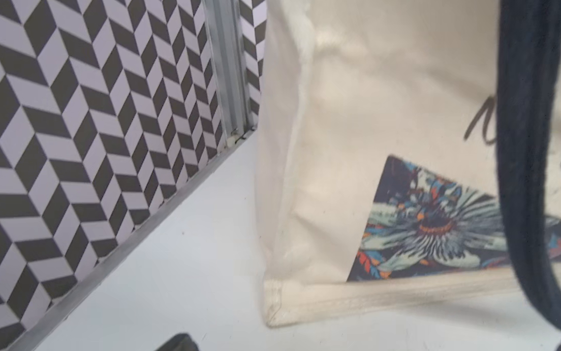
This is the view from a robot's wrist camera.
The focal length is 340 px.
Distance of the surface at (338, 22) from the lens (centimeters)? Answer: The depth is 11.5 cm.
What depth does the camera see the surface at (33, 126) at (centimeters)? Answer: It's 28.4 cm away.
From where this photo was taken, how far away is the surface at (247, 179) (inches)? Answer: I'd say 18.1 in.
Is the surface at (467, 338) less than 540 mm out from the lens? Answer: Yes.
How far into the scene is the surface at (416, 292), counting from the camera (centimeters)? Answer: Approximately 25.5 cm.
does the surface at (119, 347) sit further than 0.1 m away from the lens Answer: Yes.
